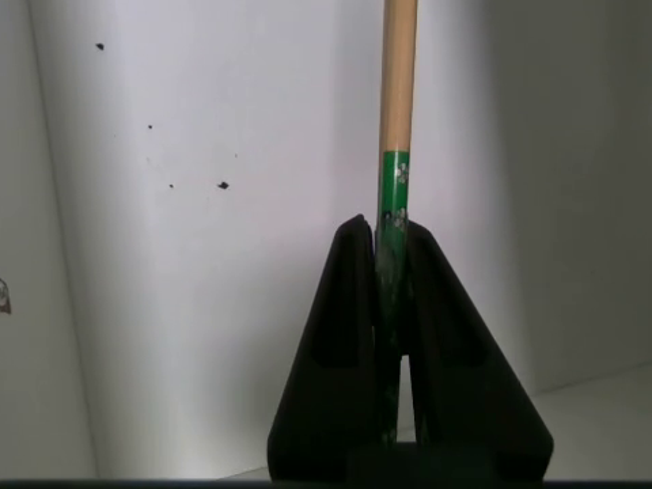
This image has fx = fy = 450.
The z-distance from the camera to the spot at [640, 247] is 9.7 inches.
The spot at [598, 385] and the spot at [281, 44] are 9.6 inches apart.
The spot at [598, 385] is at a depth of 9.2 inches.
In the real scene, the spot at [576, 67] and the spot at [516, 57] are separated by 1.5 inches, point to point.
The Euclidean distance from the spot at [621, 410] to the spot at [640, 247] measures 3.8 inches.
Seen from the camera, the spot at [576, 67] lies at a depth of 9.4 inches.
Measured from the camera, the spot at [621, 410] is 8.1 inches away.
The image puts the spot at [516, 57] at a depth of 9.2 inches.
